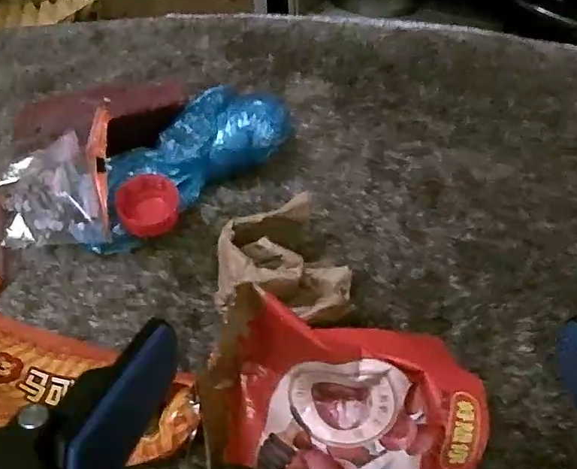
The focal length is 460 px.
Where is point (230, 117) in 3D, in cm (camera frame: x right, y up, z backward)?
(-3.1, 5.9, -23.2)

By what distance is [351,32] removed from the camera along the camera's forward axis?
370mm

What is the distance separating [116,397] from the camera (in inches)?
3.33

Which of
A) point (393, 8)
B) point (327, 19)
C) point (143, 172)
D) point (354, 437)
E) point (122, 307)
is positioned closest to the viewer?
point (354, 437)

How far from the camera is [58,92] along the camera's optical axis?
33.5cm

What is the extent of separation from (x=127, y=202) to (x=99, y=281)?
4.0 centimetres

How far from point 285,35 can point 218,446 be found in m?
0.326

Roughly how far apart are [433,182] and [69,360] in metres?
0.202

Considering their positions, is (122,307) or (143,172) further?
(143,172)

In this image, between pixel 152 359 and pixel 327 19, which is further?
pixel 327 19

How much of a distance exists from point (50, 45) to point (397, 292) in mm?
404

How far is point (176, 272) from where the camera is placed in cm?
21.1

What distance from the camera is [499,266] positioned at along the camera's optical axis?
19.9 centimetres

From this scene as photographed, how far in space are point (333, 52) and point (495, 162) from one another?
168mm

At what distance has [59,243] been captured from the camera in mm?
225

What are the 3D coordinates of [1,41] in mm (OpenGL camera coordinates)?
(-334, 200, -417)

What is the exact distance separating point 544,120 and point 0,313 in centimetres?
35.1

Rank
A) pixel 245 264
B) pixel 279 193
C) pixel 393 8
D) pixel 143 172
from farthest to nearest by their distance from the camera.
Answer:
pixel 393 8, pixel 279 193, pixel 143 172, pixel 245 264

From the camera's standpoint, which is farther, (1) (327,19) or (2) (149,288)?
(1) (327,19)

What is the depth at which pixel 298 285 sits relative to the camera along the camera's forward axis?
0.163m

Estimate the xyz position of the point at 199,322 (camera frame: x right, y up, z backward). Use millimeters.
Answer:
(-38, -37, -192)

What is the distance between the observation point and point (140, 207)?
0.699 feet

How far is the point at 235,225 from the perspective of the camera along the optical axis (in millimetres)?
176
